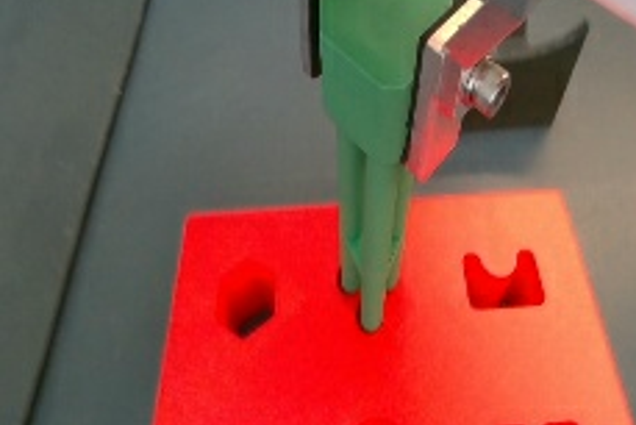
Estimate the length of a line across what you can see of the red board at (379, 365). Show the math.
True span ≈ 22.6 cm
Edges: (165, 365), (612, 365)
Apparent span = 612 − 165 = 447 px
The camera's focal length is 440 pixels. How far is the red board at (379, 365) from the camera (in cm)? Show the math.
Depth = focal length × true span / apparent span = 440 × 22.6 / 447 = 22.2 cm
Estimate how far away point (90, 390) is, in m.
0.264
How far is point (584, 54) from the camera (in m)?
0.395
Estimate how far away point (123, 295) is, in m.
0.292
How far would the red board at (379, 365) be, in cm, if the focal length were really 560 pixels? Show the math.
Depth = focal length × true span / apparent span = 560 × 22.6 / 447 = 28.3 cm
